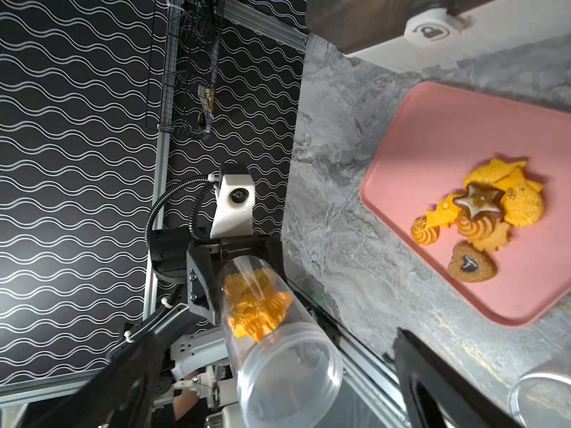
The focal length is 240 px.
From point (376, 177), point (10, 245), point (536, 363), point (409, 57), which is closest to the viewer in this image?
point (536, 363)

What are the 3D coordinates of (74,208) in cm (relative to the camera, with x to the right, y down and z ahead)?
(-53.1, -1.4, 58.5)

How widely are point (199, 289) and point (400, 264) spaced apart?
0.34 meters

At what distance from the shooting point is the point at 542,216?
275 millimetres

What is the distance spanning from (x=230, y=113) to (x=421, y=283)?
0.67 metres

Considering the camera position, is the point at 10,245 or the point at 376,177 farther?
the point at 10,245

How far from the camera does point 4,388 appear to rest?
57.1 cm

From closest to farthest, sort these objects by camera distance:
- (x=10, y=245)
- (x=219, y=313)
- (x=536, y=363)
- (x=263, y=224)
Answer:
1. (x=219, y=313)
2. (x=536, y=363)
3. (x=10, y=245)
4. (x=263, y=224)

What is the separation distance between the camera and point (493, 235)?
299mm

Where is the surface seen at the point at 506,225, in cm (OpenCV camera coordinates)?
(26.2, 1.3, 29.1)

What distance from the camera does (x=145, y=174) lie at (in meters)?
0.65

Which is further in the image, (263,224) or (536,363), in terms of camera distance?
(263,224)

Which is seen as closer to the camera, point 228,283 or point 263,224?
point 228,283

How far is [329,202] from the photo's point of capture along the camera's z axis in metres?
0.61

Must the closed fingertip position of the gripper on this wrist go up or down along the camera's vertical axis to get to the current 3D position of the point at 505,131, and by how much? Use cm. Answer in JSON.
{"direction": "up", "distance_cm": 14.6}

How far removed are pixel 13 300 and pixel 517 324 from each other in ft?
3.15

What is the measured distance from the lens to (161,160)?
0.65 meters

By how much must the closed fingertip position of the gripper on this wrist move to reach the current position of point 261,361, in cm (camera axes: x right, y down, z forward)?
(-1.1, 2.4, 3.1)

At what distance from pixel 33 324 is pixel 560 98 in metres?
1.05

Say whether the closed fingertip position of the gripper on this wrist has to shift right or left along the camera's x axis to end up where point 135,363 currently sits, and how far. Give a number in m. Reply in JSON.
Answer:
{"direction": "left", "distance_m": 0.047}

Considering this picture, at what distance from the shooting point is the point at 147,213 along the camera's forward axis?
666 mm

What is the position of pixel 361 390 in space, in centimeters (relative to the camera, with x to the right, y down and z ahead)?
(14.7, 31.8, 47.4)

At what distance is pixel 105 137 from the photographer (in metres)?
0.59

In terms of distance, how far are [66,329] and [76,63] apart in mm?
625

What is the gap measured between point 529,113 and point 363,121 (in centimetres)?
27.3

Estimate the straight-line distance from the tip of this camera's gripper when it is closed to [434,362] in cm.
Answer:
5.3

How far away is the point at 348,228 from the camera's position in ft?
1.78
